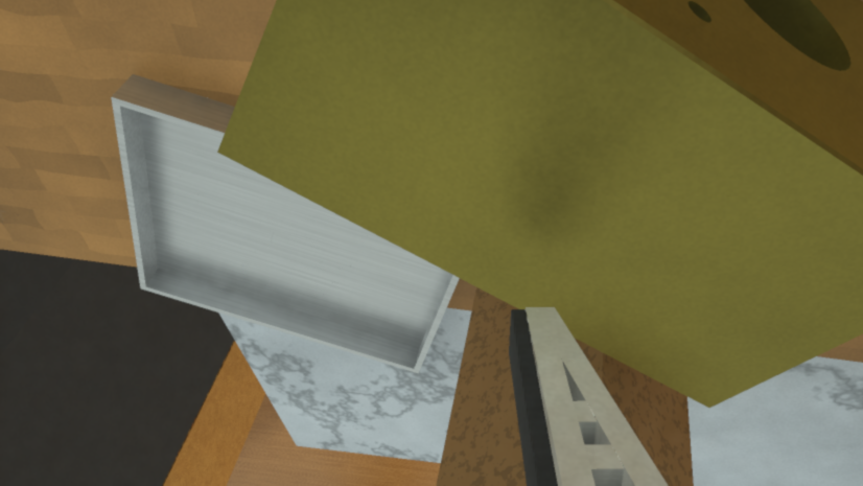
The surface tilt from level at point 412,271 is 0°.
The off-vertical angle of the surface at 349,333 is 1°.
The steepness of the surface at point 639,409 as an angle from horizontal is 90°.
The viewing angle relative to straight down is 48°.
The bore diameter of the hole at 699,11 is 0.4 centimetres.
